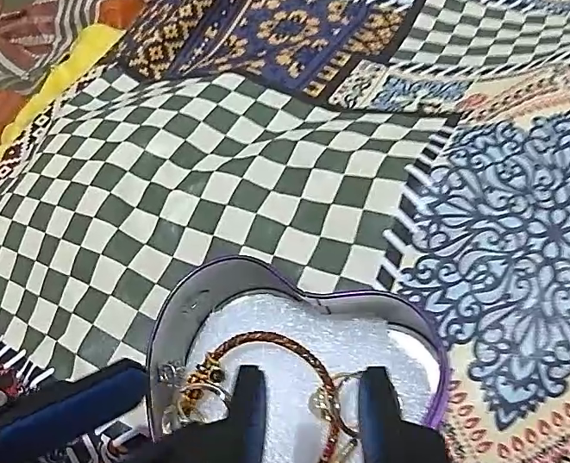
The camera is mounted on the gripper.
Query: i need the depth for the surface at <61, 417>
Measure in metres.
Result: Roughly 0.136 metres
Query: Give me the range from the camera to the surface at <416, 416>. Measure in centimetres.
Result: Roughly 14.6 centimetres
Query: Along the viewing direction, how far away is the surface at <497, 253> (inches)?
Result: Roughly 7.4 inches
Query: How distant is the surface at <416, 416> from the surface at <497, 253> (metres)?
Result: Roughly 0.075 metres
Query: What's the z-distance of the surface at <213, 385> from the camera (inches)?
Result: Roughly 7.0 inches
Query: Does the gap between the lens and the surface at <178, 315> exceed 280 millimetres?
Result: No
